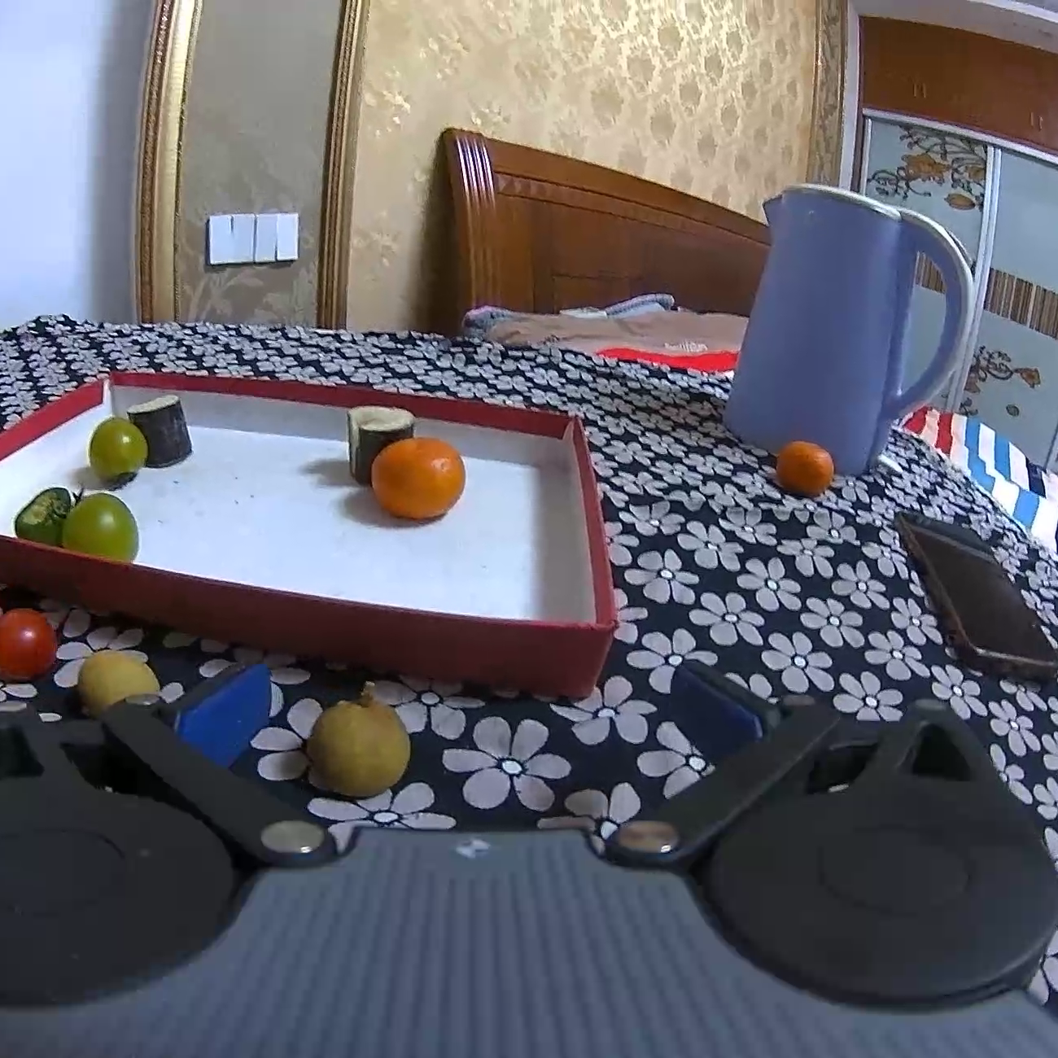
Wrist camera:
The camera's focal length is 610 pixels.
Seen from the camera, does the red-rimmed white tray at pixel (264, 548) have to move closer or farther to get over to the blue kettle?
farther
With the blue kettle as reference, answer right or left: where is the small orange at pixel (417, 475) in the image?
left
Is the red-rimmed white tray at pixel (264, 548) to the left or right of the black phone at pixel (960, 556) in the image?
left
